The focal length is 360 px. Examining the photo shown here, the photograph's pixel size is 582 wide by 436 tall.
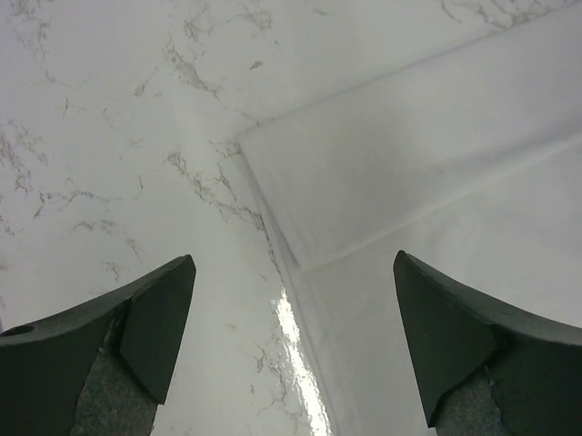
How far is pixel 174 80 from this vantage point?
0.326 m

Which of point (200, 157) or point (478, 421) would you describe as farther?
point (200, 157)

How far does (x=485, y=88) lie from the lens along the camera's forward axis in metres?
0.306

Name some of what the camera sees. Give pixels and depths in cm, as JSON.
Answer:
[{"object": "white t-shirt", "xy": [408, 172], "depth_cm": 30.5}]

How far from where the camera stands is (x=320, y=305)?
0.300 meters

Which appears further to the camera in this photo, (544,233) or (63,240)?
(63,240)

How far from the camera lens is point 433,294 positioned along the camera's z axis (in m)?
0.108

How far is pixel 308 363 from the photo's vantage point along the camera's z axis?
0.975 feet

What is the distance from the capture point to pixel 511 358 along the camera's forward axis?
6.9 cm

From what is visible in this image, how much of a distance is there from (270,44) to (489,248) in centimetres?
26.2

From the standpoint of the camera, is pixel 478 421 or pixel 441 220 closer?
pixel 478 421

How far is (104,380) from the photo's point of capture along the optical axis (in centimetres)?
8.1

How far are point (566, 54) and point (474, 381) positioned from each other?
1.125ft

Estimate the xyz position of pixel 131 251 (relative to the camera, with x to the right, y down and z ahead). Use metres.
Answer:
(-0.147, 0.028, 0.316)

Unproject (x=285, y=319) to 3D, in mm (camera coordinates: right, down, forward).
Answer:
(-9, 85, 302)

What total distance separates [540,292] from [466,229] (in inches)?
3.08

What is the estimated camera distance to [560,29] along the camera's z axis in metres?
0.306

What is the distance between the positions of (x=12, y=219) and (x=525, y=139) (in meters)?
0.463
